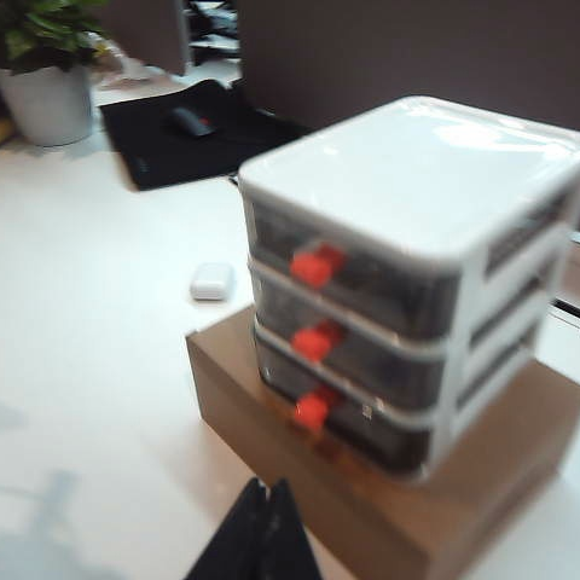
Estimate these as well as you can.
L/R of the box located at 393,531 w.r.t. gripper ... Right
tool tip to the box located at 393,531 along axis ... 12.1 cm
